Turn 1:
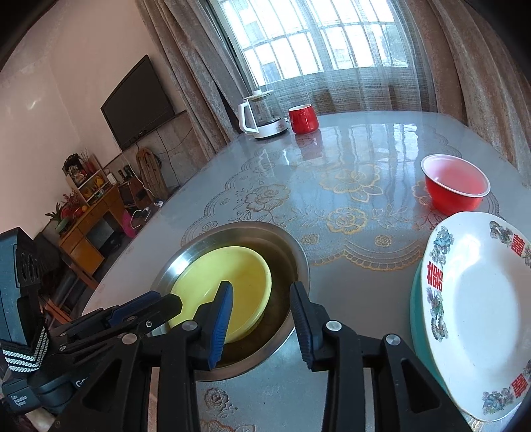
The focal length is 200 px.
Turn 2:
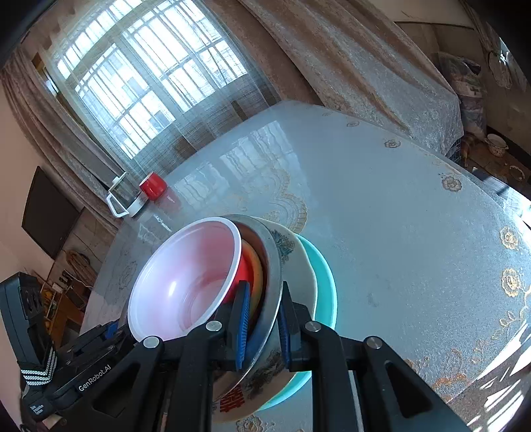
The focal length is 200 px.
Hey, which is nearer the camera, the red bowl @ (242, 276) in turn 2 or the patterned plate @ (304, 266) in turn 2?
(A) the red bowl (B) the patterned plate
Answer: (A)
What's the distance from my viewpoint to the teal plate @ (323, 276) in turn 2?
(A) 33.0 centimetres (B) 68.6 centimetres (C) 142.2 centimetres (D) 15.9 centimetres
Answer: (D)
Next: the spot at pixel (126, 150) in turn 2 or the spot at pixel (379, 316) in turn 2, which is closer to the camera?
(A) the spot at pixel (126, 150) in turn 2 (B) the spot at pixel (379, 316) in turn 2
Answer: (B)
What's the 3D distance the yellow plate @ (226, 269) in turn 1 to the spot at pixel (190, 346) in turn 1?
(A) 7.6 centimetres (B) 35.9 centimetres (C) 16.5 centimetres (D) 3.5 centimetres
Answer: (C)
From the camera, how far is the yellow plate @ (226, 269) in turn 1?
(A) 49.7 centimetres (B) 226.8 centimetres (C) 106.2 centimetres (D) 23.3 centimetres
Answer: (D)
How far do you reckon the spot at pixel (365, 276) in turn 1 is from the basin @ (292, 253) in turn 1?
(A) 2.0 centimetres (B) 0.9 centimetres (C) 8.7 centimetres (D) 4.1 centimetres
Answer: (C)
